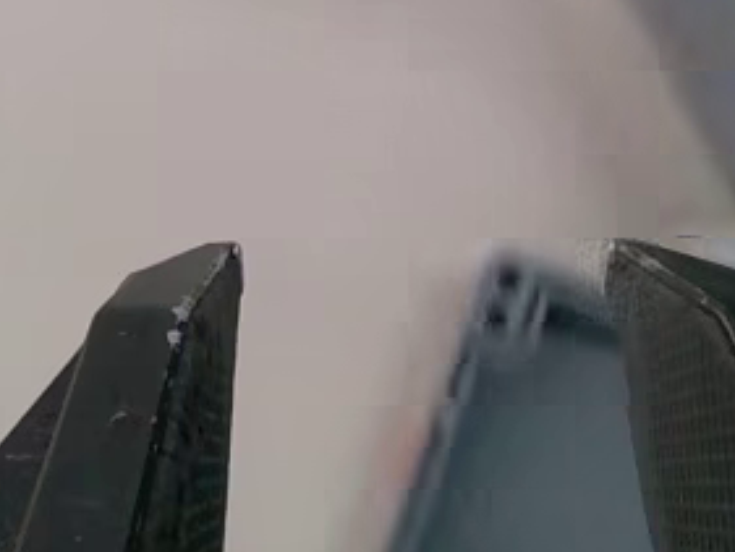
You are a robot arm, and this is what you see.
the point at <176, 446> z distance from camera (centimeters)	7.0
deeper object, the point at <629, 22> vs the point at <14, 485>	point at <629, 22>
farther from camera (the point at <184, 344> vs the point at <676, 176>)	point at <676, 176>
